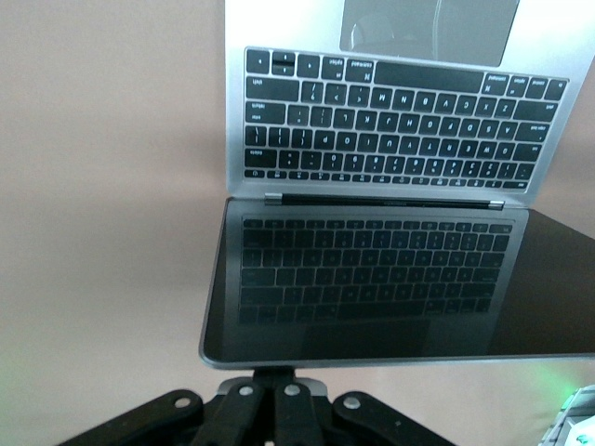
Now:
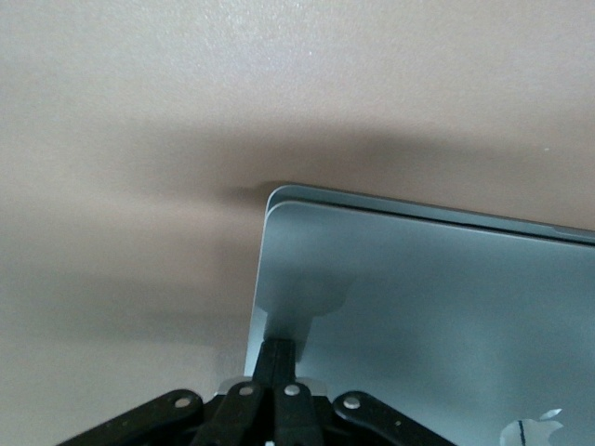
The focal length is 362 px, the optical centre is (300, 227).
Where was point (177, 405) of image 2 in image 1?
on the gripper
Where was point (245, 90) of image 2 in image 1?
out of view
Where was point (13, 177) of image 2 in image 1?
out of view
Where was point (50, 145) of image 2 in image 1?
out of view
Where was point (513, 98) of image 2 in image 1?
out of view
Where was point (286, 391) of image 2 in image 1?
on the gripper
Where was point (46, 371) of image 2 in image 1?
[84, 71]
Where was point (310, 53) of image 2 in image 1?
out of view
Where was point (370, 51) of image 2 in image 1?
out of view
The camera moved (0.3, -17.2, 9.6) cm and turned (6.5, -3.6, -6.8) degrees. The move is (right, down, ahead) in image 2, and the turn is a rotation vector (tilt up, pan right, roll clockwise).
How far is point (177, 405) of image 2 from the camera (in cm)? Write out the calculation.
In image 1: it moves with the camera, so can't triangulate
Depth ≈ 10.7 cm
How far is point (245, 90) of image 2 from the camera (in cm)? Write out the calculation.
In image 1: out of view, so can't triangulate
Depth ≈ 13.5 cm
